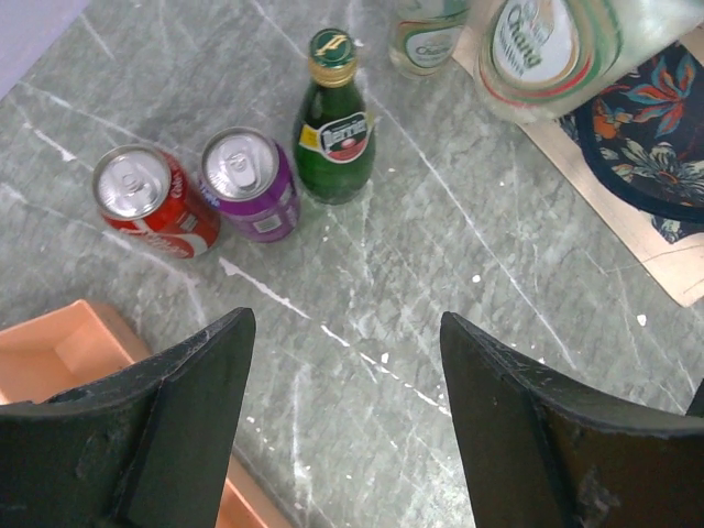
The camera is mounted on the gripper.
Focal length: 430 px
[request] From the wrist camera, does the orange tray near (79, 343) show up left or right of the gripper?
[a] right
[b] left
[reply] b
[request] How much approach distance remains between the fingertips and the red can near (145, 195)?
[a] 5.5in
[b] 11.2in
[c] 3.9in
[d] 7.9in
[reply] a
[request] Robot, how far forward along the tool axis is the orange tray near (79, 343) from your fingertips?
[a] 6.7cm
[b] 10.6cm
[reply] b
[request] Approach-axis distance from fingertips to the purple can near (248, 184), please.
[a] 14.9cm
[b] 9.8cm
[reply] a
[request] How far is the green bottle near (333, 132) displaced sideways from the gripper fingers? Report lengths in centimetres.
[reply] left: 1.5cm
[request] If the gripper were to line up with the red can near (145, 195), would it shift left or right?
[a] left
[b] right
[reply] a
